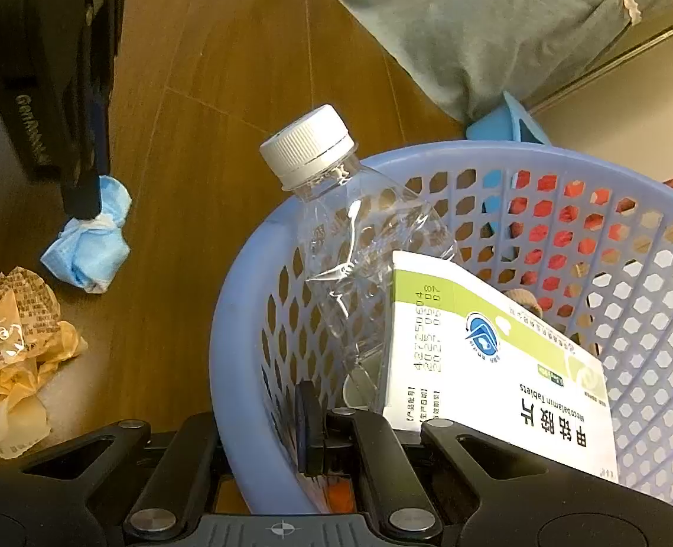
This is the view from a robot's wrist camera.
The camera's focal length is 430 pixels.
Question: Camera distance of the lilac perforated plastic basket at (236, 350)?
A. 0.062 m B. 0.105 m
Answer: B

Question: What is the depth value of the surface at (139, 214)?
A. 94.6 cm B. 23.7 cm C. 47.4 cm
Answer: B

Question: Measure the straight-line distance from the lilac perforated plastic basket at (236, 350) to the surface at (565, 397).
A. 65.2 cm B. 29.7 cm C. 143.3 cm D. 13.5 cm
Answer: D

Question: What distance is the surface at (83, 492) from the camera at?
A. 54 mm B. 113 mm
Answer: A

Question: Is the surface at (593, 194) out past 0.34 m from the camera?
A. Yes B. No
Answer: B

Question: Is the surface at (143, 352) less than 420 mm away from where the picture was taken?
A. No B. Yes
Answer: B

